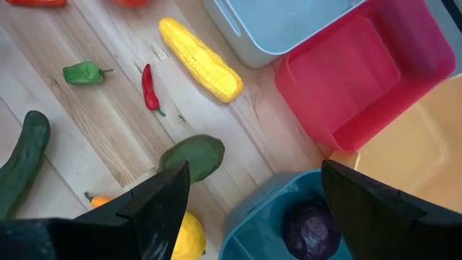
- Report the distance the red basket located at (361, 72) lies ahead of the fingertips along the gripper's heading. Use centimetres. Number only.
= 23.4
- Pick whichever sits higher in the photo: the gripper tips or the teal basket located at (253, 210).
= the gripper tips
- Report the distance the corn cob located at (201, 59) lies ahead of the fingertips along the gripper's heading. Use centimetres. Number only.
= 16.9
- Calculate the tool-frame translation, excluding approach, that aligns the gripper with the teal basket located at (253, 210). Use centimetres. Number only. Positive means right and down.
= (0.8, 9.6)
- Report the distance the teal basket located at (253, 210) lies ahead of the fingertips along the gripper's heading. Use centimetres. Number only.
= 9.0
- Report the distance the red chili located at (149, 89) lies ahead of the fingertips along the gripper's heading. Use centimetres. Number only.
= 17.2
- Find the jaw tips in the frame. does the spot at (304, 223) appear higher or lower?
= lower
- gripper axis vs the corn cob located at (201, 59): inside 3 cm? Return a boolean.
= false
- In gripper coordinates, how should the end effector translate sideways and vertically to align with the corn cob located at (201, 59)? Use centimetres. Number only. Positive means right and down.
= (-4.7, -3.9)
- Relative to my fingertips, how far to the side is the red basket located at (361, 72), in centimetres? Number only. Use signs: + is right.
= 16.4
